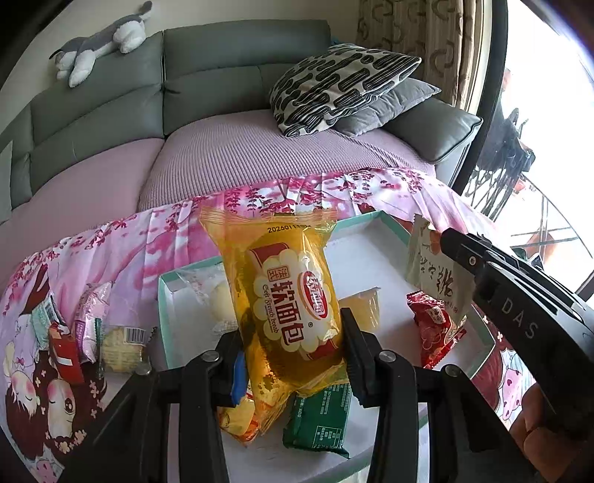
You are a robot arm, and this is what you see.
For this image, determine the depth of the point at x=330, y=246. Use inches. No need to be exact. Number only.
11

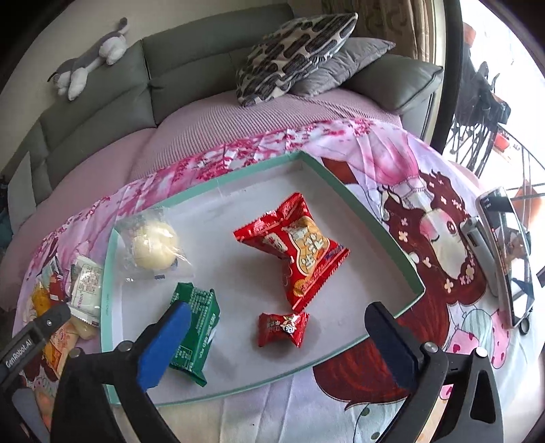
For this image, determine the depth of the point at x=214, y=403. Use inches. No need to be exact. Number only.
5

